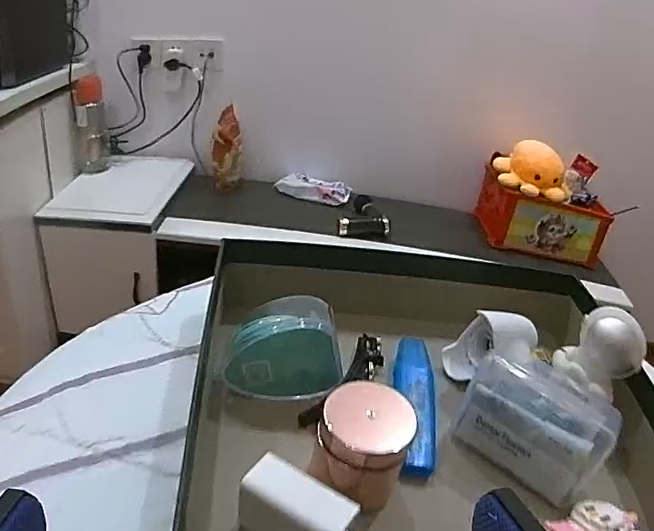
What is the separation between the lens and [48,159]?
1.094 m

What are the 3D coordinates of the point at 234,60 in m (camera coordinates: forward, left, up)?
(1.266, 0.224, 0.541)

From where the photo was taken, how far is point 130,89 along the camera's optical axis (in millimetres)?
1283

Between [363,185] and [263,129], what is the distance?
312 millimetres

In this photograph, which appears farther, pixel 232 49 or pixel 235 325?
pixel 232 49

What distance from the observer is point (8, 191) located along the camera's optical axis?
0.938 meters

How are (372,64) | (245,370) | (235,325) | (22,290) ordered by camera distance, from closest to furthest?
(245,370) → (235,325) → (22,290) → (372,64)

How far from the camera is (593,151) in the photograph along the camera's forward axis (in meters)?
1.354

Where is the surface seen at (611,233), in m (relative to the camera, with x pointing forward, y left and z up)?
(1.474, -0.910, 0.130)

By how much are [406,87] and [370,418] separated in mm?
1217

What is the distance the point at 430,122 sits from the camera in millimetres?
1343

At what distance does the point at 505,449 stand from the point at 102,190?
1164mm

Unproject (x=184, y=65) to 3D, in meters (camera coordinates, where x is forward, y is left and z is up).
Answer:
(1.258, 0.354, 0.539)

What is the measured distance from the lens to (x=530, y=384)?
25.4 centimetres

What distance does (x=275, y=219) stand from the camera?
1212 millimetres

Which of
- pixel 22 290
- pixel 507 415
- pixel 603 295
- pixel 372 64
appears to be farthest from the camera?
pixel 372 64

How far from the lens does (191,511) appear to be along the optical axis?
21.0cm

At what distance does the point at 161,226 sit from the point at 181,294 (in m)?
0.793

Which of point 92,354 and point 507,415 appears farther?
point 92,354

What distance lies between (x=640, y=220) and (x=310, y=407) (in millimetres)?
1560

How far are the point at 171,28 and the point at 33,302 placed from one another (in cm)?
78.5

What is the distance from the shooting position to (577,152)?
1360 millimetres
